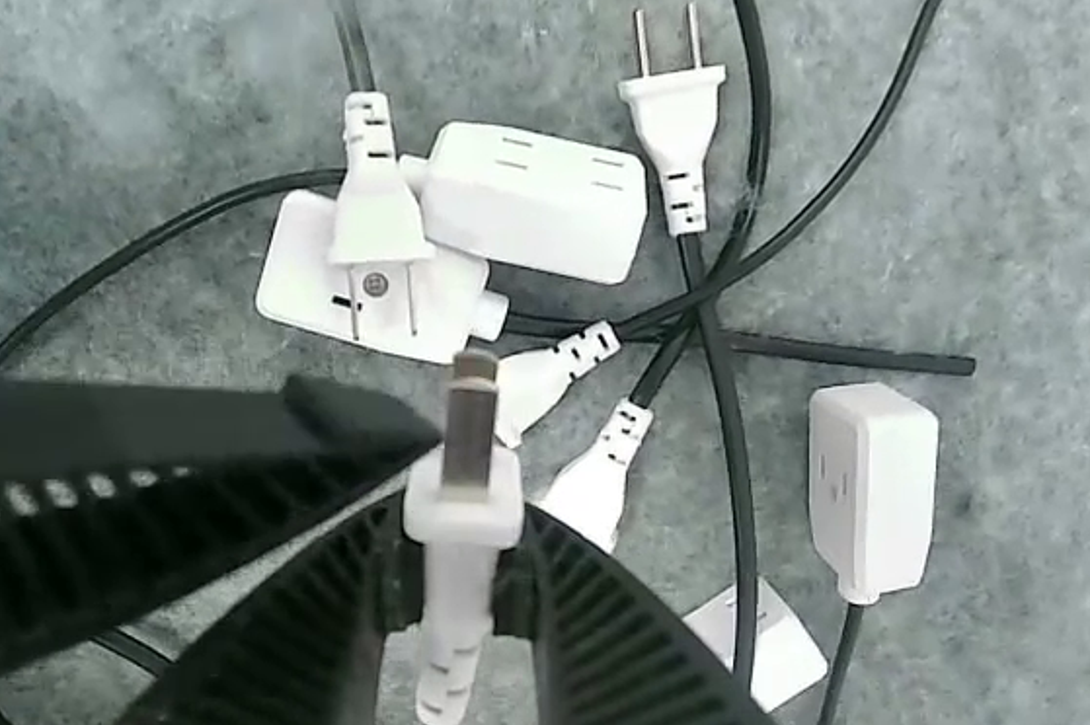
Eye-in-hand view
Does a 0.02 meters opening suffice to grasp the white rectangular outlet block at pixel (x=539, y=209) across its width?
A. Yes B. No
B
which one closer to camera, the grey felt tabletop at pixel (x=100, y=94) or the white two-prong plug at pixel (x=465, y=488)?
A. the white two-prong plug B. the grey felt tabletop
A
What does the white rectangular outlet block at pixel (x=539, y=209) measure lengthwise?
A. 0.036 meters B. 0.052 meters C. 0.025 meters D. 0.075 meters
B
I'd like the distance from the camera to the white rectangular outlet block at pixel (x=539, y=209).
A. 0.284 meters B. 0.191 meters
B
